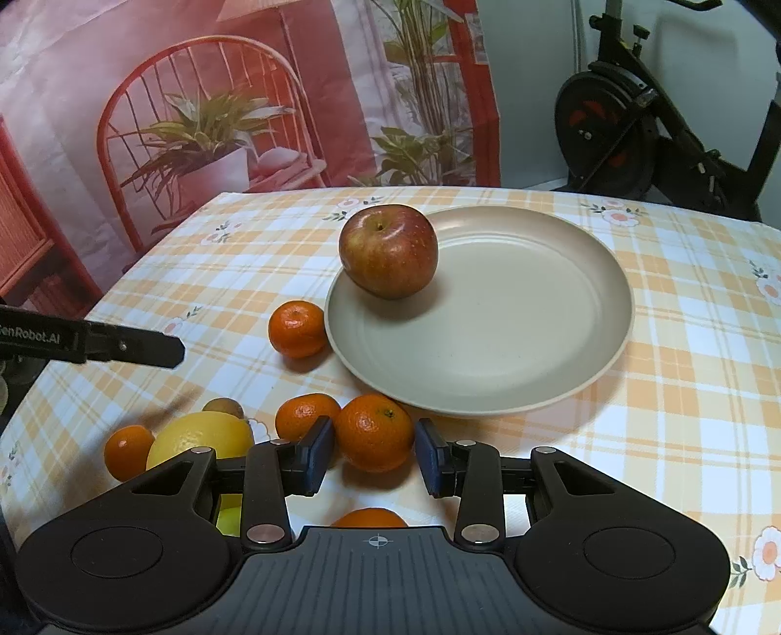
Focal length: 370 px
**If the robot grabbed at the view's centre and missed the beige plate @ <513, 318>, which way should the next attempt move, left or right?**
right

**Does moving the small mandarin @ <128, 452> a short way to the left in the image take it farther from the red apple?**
yes

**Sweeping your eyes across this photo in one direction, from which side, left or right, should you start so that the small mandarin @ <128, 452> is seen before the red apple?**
left

